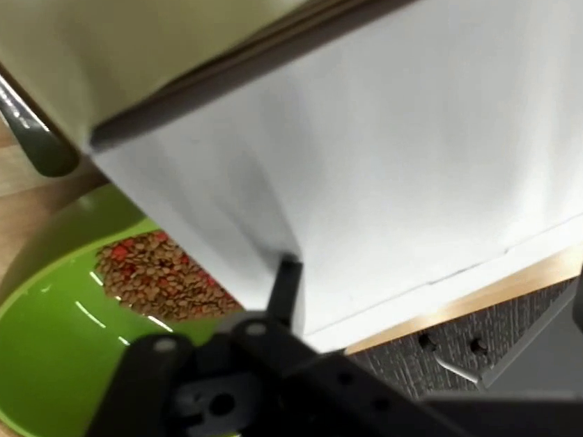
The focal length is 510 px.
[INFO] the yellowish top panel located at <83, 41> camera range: 9.5 cm.
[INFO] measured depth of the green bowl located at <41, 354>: 28.3 cm.
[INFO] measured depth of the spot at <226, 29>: 10.1 cm.
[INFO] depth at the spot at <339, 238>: 15.5 cm.
